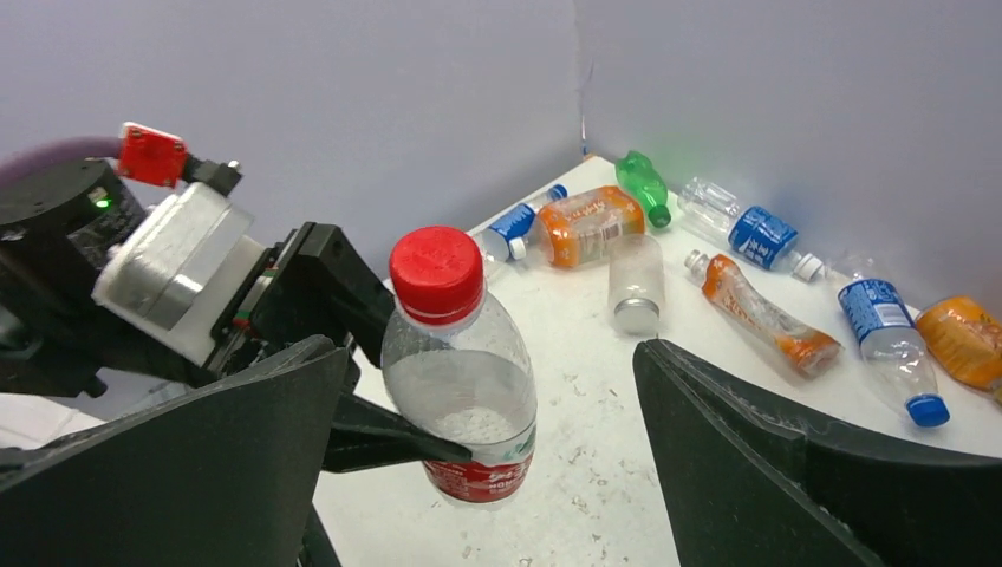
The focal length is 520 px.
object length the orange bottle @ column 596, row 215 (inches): 6.0
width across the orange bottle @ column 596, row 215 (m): 0.104
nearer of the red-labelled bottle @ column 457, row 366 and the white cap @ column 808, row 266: red-labelled bottle
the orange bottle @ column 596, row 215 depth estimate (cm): 74.3
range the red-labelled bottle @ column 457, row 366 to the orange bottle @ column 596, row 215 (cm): 58.1
